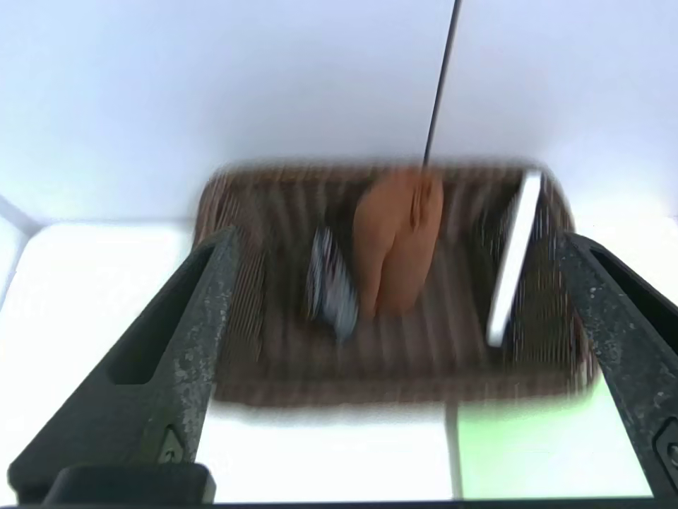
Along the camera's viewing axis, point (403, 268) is 0.391 m out.
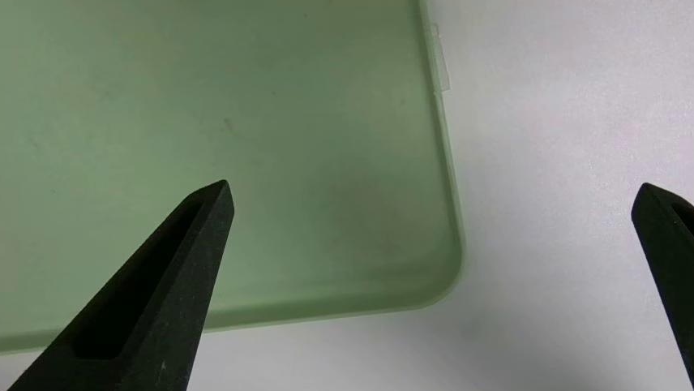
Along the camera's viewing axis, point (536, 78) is 0.242 m out.
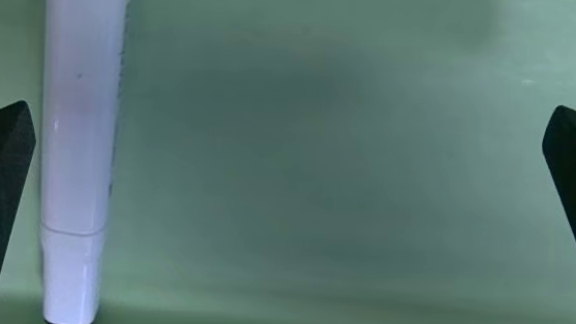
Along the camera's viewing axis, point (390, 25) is 0.143 m out.
